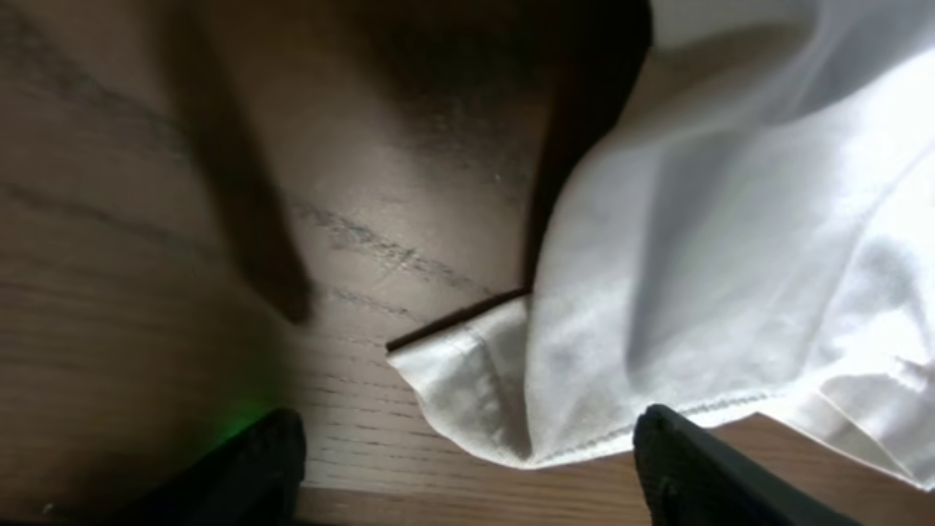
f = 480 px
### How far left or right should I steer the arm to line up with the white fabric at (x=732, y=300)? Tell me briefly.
I'd say 6.0 centimetres to the right.

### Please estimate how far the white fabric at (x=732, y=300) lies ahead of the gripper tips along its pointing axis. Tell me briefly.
That'd be 2.1 centimetres.

